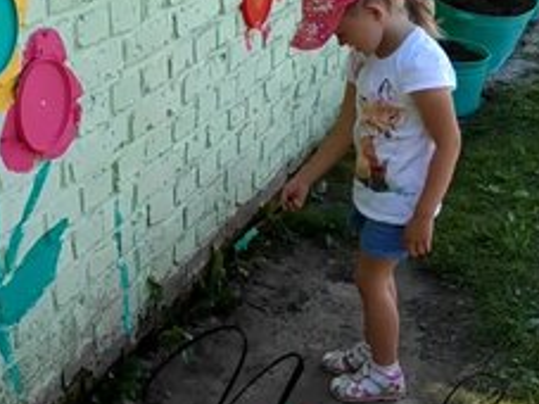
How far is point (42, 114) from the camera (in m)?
2.518
